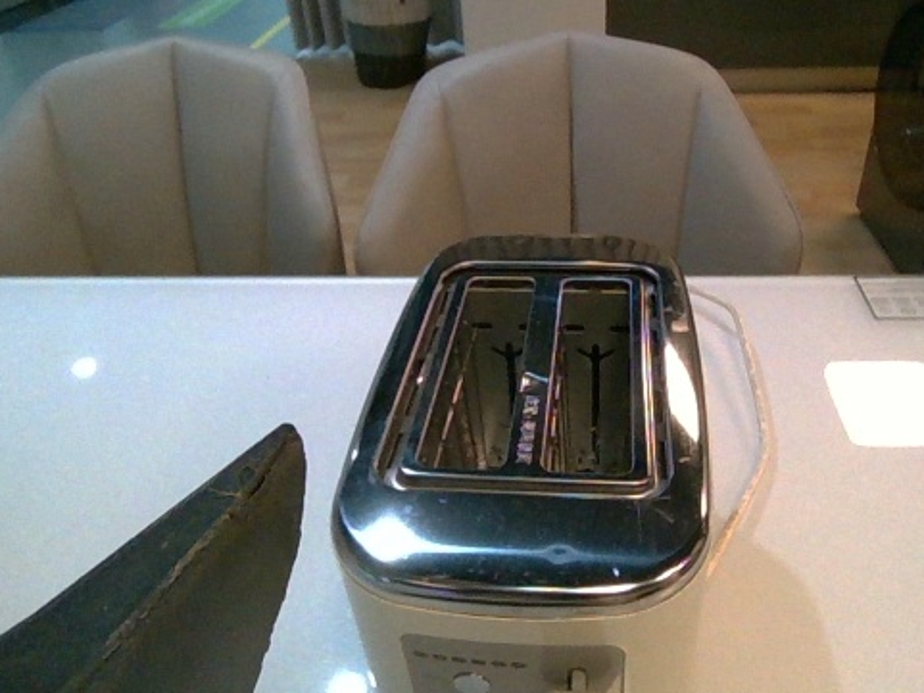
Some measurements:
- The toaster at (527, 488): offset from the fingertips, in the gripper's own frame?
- Left: 19 mm, down: 150 mm, forward: 144 mm.
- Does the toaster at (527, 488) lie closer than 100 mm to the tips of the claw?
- No.
